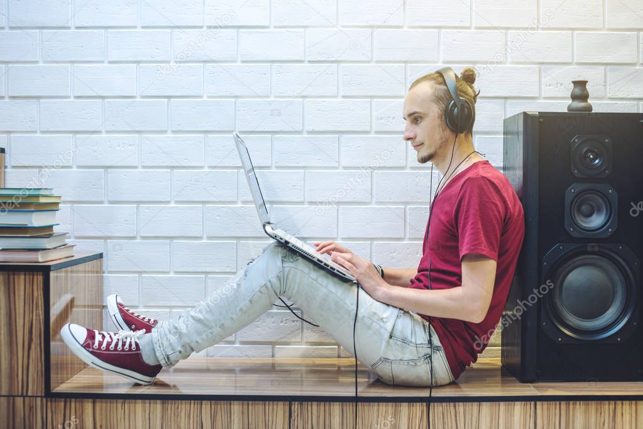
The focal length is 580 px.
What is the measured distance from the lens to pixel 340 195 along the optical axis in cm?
204

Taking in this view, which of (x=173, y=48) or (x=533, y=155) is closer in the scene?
(x=533, y=155)

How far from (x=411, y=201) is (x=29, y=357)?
1.28 meters

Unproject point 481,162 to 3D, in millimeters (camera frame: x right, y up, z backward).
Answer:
(454, 148, -1661)

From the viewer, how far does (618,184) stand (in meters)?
1.68

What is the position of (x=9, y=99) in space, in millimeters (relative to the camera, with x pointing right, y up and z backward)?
(-1098, 405, -2059)

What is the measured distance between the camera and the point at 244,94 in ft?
6.68

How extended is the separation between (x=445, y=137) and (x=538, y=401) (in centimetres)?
77

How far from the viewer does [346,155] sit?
204 cm

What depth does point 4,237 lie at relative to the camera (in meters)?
1.72

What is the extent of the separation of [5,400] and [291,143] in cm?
117

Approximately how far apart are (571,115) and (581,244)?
368 mm

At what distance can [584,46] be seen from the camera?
2043 millimetres

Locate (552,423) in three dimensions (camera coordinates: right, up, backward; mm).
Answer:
(623, -565, -1578)

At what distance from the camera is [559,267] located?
167 cm

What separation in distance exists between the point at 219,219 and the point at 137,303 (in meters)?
0.41

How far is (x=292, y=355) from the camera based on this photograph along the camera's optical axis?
205cm

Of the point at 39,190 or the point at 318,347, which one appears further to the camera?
the point at 318,347

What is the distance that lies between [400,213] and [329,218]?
0.25m

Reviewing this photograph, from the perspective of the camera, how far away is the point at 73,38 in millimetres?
2053

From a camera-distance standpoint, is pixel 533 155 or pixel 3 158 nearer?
pixel 533 155
